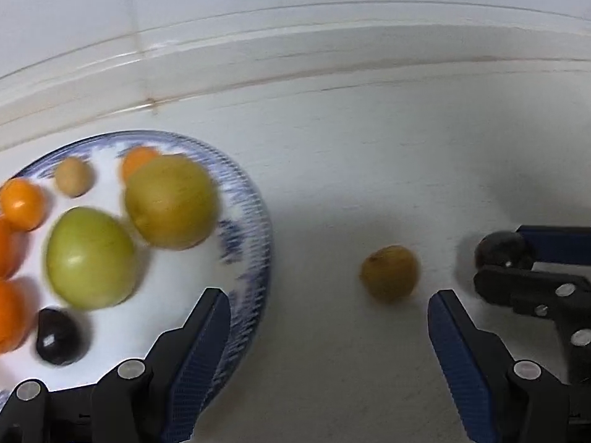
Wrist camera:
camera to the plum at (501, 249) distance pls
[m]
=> 0.157 meters
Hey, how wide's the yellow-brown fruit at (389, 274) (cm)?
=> 2.8 centimeters
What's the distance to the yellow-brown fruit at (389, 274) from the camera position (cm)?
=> 16.5 centimeters
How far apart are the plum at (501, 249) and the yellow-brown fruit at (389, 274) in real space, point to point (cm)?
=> 5.2 centimeters
